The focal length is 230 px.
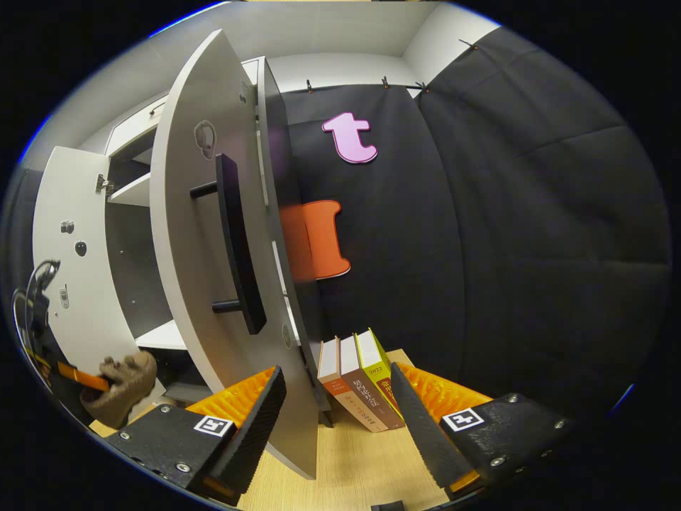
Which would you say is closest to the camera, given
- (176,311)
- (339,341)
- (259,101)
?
(176,311)

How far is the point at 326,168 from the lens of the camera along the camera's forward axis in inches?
32.18

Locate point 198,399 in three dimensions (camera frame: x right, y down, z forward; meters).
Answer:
(-0.363, 0.420, 0.376)

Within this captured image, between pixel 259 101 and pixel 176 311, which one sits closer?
pixel 176 311

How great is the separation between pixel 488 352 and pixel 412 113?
1.26m

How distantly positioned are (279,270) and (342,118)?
2.694 feet

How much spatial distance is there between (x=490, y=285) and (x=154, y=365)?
48.09 inches

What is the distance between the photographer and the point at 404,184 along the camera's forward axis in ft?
2.73

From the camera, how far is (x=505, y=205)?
24.76 inches

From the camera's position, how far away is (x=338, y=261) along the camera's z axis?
857 mm

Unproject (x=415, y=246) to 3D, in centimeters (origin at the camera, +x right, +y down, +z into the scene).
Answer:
(29.2, -4.0, 84.6)

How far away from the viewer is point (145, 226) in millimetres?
550

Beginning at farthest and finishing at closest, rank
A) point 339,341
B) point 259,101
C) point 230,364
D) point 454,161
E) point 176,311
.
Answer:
1. point 454,161
2. point 339,341
3. point 259,101
4. point 230,364
5. point 176,311

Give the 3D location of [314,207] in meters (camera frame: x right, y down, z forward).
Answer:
(-0.097, -0.205, 0.830)

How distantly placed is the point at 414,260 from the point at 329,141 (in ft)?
2.10

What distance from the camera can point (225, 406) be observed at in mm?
77

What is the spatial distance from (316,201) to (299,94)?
24.93 inches

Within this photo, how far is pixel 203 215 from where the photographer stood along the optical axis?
16.3 cm

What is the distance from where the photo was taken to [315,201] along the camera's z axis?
831 mm

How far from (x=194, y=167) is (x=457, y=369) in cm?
123.9

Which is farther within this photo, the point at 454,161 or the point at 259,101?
the point at 454,161

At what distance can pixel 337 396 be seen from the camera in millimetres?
360

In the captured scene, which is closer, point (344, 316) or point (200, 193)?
point (200, 193)
